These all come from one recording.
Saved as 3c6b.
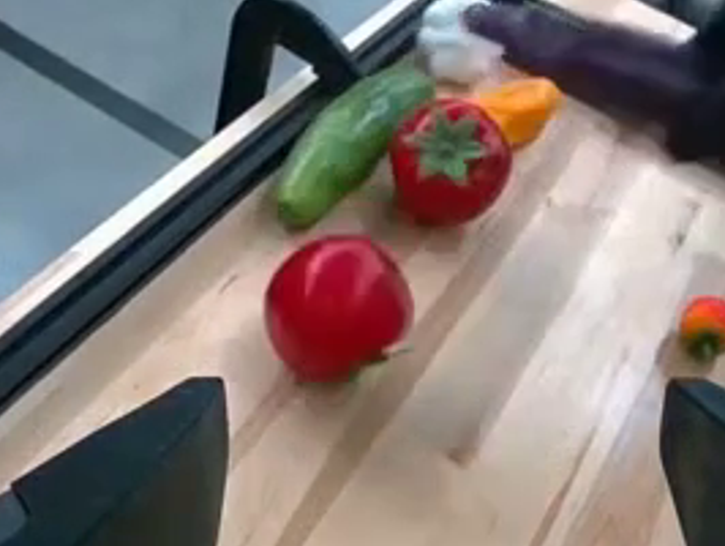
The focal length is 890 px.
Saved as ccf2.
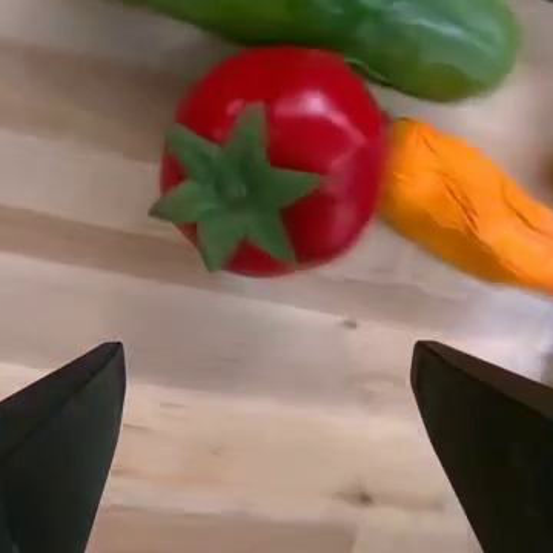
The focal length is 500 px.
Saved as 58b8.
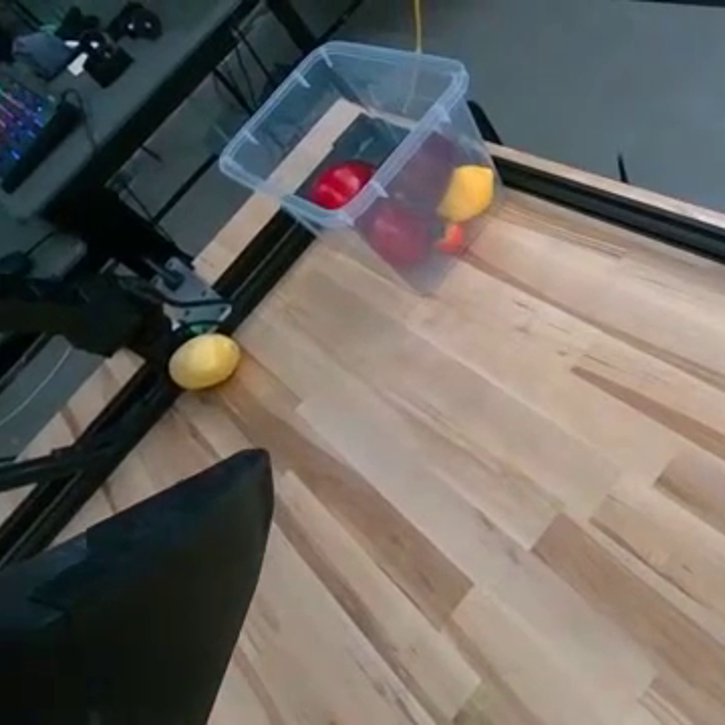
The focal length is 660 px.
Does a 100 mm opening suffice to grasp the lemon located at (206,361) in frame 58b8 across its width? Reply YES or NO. YES
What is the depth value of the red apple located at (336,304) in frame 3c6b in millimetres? The red apple located at (336,304) in frame 3c6b has a depth from the camera of 399 mm.
